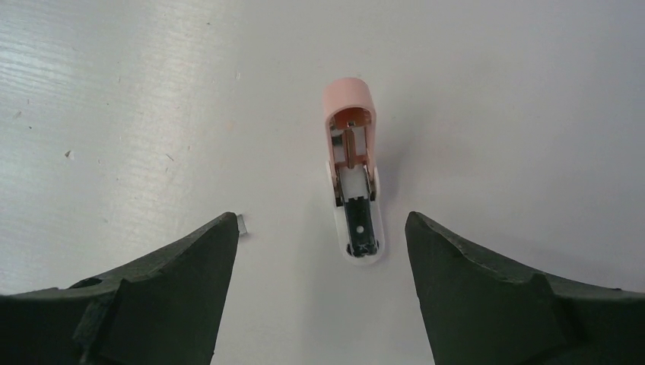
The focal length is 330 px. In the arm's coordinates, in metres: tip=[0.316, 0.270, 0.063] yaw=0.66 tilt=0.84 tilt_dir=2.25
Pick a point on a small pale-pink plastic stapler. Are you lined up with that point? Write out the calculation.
Small pale-pink plastic stapler: pixel (350, 113)
Spot straight below the gripper: (323, 205)
Error right in the image ≈ 0.012 m
Error up in the image ≈ 0.046 m
Image right, in the arm's axes = (cos(yaw), sin(yaw)) = (cos(0.66), sin(0.66)) = (0.790, 0.613)
Image up, in the arm's axes = (-sin(yaw), cos(yaw)) = (-0.613, 0.790)
Move = error right × image right + error up × image up = 0.012 × (0.790, 0.613) + 0.046 × (-0.613, 0.790) = (-0.019, 0.044) m
Goal = tip + move = (0.316, 0.270) + (-0.019, 0.044) = (0.297, 0.314) m
Length of the move = √((-0.019)² + 0.044²) = 0.048 m
Lined up (within 0.02 m)? 0.048 ≥ 0.02, so no
